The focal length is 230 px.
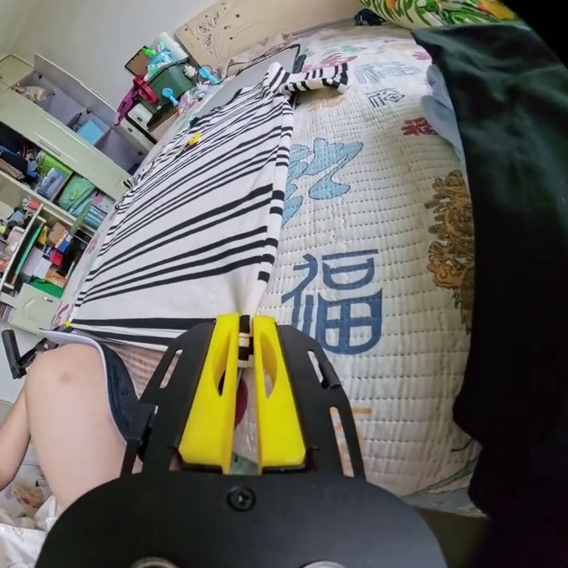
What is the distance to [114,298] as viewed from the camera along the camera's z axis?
1.575ft

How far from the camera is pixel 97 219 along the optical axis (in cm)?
319.0

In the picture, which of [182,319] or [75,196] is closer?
[182,319]

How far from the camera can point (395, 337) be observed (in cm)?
21.5

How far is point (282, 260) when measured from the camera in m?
0.32

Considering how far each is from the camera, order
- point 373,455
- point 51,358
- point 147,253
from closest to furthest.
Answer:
point 373,455, point 51,358, point 147,253

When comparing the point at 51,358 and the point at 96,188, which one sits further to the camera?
the point at 96,188

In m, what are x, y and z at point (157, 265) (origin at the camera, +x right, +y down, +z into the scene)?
(-0.262, -0.046, 0.437)

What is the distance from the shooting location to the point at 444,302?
207 mm

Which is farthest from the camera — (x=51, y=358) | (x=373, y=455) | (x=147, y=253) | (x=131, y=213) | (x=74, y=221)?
(x=74, y=221)

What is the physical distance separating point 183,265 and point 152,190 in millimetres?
569

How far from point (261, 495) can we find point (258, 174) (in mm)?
460

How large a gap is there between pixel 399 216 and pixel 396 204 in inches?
0.90

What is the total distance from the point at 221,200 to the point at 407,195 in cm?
32.6

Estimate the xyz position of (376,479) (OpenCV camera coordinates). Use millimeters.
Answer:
(99, 178, 160)

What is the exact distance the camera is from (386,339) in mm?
218

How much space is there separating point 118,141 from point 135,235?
186.29 inches

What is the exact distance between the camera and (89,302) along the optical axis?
0.58 m

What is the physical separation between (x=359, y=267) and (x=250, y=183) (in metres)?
0.27

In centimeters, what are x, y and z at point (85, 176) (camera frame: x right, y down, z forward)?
(-325.9, -207.0, 283.3)

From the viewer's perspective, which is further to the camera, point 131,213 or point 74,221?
point 74,221

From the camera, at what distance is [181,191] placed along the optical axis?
57.4 cm

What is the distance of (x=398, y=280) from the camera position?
24.3cm
